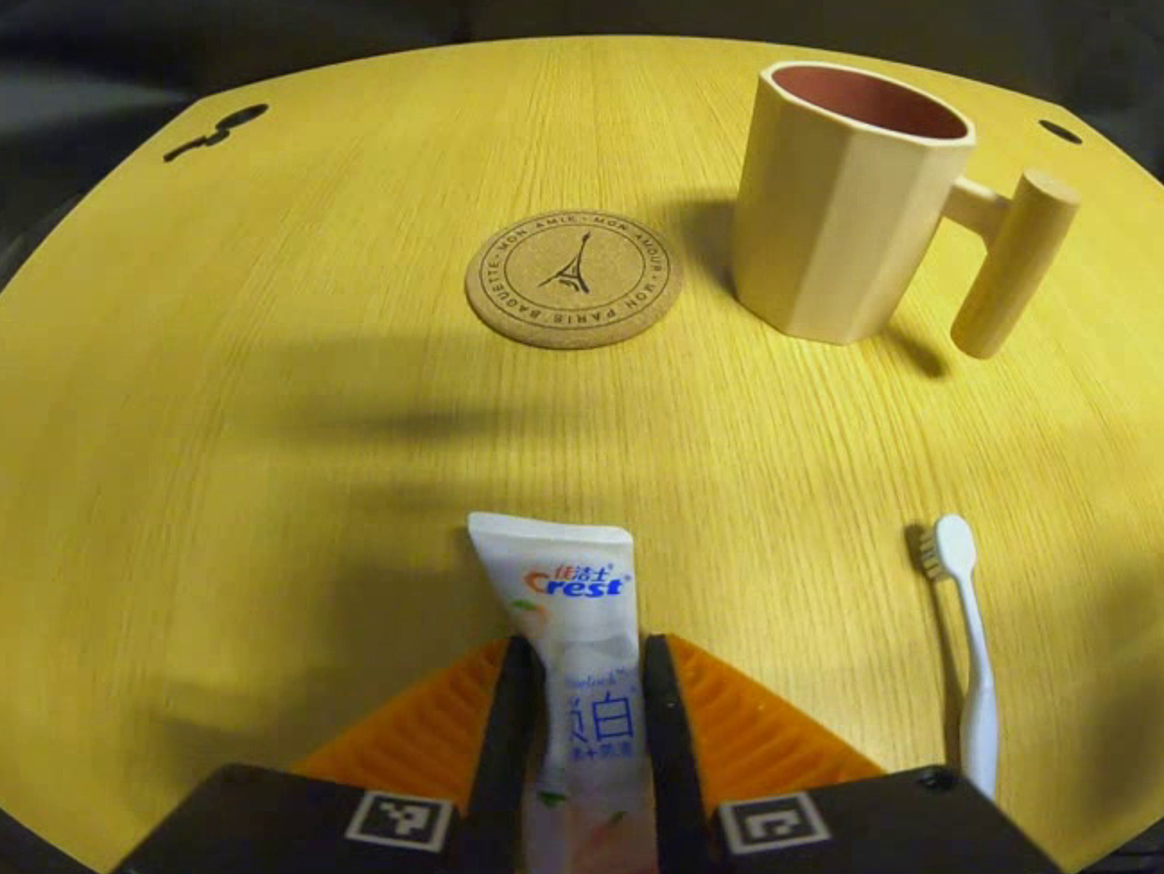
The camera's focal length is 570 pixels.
From this photo, how wide is the round cork coaster at (573,275) in cm? No need to be exact. Write numbers in words. Nine centimetres
